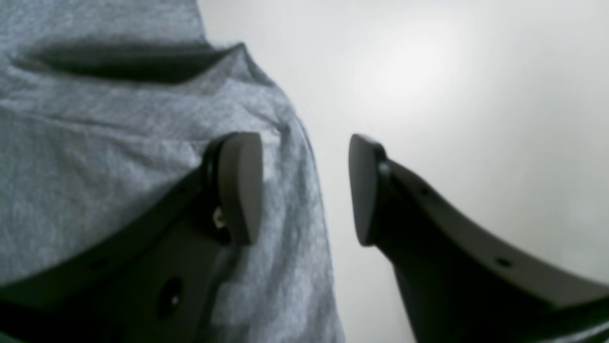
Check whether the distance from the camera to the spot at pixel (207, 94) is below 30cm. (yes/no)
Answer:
yes
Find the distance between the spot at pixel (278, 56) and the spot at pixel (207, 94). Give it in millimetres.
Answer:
49mm
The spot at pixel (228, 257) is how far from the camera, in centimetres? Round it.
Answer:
16cm
